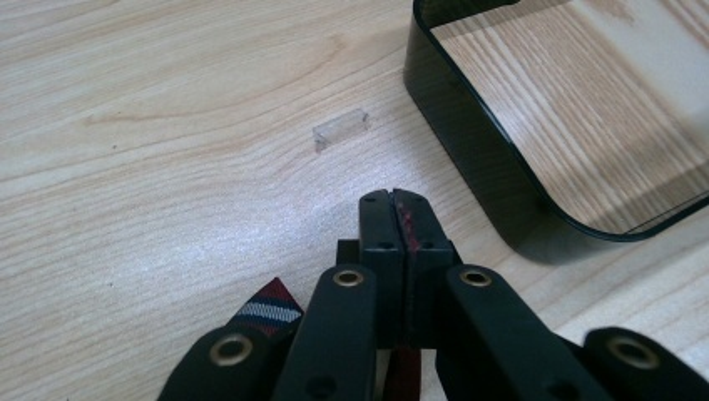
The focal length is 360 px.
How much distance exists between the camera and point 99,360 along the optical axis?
9.7cm

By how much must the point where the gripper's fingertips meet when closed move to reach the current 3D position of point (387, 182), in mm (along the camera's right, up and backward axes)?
(1, 13, -8)

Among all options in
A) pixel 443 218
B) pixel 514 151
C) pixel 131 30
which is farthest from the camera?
pixel 131 30

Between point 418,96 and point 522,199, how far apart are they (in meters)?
0.054

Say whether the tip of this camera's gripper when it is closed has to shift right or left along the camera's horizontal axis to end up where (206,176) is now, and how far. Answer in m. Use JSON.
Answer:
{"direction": "left", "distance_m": 0.059}

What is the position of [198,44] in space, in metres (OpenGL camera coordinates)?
(-0.062, 0.062, -0.142)

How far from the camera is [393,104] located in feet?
0.440

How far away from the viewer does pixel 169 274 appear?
0.351 ft

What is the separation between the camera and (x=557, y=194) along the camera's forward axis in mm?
112

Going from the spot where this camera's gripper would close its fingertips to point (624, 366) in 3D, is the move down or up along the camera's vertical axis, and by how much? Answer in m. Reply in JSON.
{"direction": "down", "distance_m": 0.016}

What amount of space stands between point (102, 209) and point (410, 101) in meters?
0.110

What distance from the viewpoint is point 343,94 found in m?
0.135

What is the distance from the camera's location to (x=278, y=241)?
11.2 cm

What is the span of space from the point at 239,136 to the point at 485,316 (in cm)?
10.0

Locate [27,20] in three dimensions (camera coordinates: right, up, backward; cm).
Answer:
(-12.9, 7.1, -14.3)

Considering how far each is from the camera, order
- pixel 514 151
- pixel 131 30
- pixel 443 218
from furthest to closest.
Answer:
pixel 131 30 > pixel 443 218 > pixel 514 151

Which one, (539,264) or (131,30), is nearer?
(539,264)

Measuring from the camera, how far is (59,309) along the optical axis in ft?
0.334

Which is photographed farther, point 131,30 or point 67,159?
point 131,30

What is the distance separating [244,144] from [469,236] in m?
0.081

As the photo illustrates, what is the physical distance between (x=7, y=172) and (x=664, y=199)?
21.1 cm

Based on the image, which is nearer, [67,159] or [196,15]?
[67,159]

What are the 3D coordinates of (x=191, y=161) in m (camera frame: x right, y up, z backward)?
(-0.055, 0.013, -0.122)

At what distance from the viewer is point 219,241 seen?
0.366ft

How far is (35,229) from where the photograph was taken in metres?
0.110

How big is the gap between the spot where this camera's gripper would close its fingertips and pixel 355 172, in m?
0.021

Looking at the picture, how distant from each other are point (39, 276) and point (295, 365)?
3.91 inches
